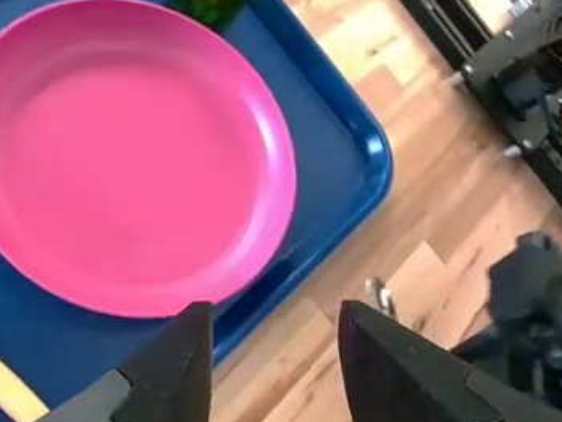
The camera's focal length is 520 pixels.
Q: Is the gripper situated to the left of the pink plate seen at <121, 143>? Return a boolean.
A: false
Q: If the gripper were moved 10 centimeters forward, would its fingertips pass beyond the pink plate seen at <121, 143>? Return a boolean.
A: false
